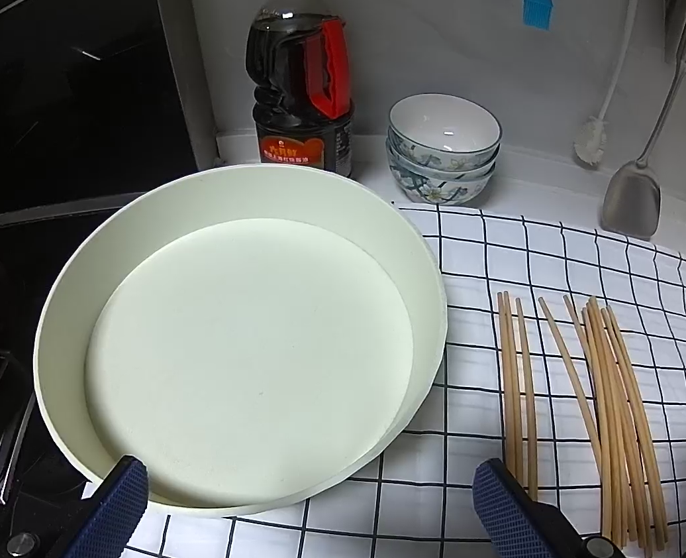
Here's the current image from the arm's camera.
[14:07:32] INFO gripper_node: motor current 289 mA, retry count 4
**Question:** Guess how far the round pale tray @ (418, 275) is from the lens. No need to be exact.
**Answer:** ~294 mm

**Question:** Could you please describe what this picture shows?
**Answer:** A large pale round tray sits on a checked cloth on a kitchen counter, with wooden chopsticks, stacked bowls, a bottle of dark liquid and a metal spatula around it, and two gripper fingers at the bottom edge.

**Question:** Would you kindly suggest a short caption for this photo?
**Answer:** Kitchen counter seen from a robot gripper

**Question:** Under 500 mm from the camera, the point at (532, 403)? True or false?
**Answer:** True

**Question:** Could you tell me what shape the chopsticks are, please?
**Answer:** They are long, thin and straight, like slender rods.

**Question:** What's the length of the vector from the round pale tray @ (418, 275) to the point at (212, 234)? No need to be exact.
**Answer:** ~196 mm

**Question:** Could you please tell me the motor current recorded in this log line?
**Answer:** The motor current recorded is 289 mA.

